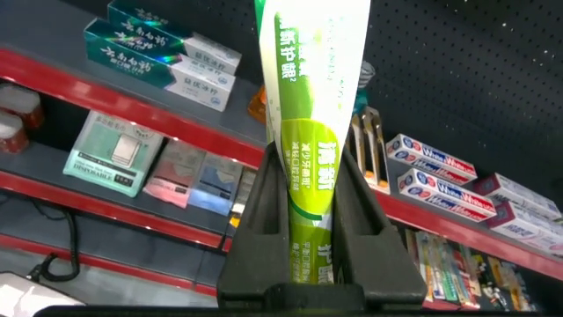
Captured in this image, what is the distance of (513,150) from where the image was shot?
32.54 inches

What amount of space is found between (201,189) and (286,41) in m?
0.767

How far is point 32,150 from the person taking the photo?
0.724 meters

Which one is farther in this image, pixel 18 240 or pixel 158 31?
pixel 18 240

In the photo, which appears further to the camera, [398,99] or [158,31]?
[398,99]

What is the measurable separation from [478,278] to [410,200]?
0.918 meters

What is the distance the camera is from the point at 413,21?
58.8cm

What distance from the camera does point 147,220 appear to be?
0.765 meters

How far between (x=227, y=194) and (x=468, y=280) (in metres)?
1.027

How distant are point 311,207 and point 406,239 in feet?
3.756

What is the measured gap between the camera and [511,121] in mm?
752

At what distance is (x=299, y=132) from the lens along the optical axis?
0.076 m

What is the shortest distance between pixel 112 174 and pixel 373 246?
0.793 meters

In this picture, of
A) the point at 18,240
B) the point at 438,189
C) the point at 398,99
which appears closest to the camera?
the point at 438,189

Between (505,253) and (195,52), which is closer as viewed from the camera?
(195,52)

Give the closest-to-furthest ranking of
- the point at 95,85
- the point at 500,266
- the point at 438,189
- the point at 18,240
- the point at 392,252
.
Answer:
the point at 392,252
the point at 95,85
the point at 438,189
the point at 18,240
the point at 500,266

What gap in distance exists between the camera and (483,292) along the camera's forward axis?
113.8cm

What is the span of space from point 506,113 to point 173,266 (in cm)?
116.2

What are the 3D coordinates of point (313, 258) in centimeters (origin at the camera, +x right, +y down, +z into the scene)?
(1.1, 3.0, 8.8)

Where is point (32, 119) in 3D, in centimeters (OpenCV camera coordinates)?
(-61.8, -10.6, 72.2)

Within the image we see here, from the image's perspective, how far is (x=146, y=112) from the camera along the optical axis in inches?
16.71

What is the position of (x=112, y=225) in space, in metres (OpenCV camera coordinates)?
(-0.611, 0.238, 1.055)

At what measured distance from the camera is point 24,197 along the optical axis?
981 mm
